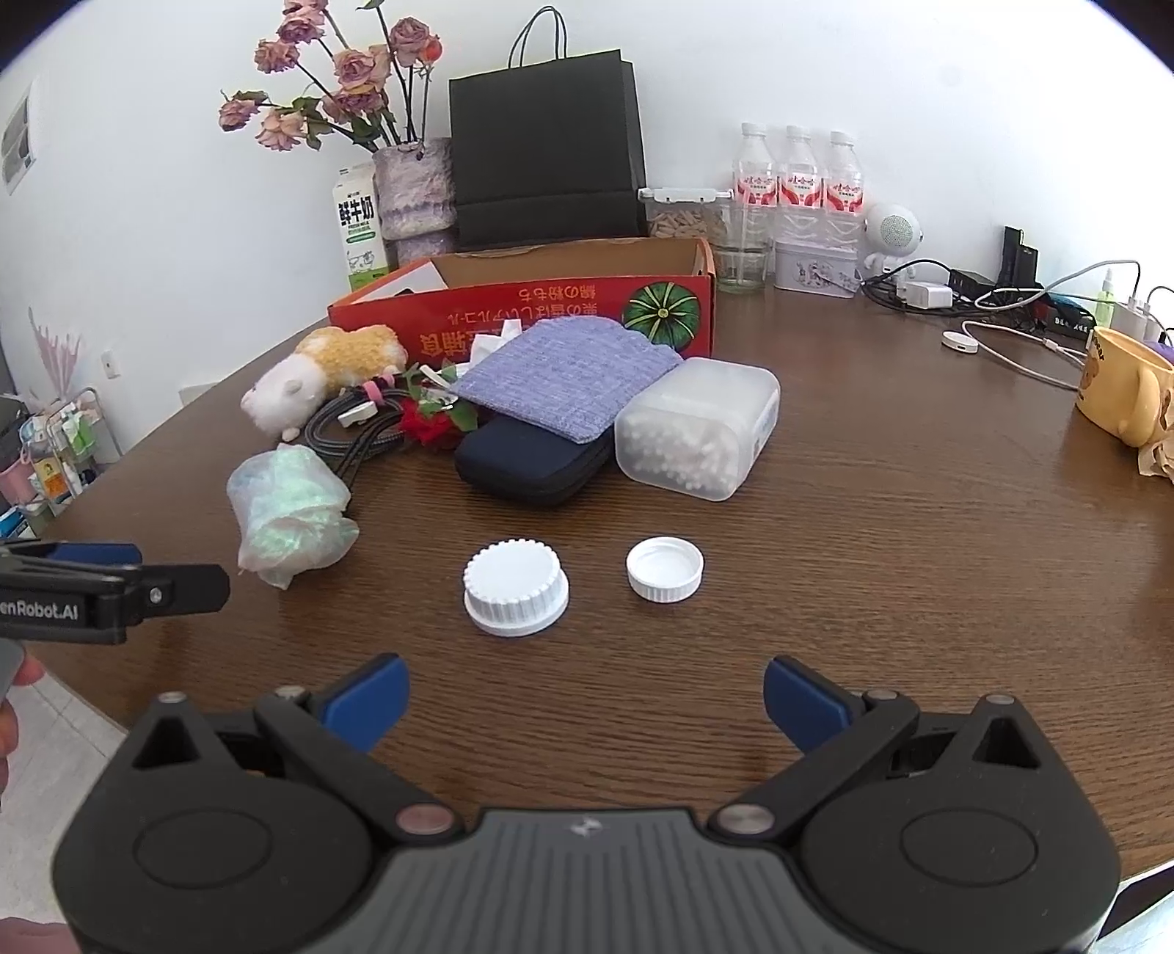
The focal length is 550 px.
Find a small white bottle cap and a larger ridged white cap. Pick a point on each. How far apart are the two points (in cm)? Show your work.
Small white bottle cap: at (666, 568), depth ≈ 21.4 cm
Larger ridged white cap: at (515, 584), depth ≈ 20.3 cm
Offset across the image ≈ 5.8 cm
Depth offset = 21.4 - 20.3 = 1.1 cm
Distance = √(offset across the image² + depth offset²) = √(5.8² + 1.1²) = 5.9 cm
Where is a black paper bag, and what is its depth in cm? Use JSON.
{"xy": [548, 147], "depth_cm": 58.5}
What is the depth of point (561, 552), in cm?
24.1
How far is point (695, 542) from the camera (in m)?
0.239
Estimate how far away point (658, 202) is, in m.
0.602
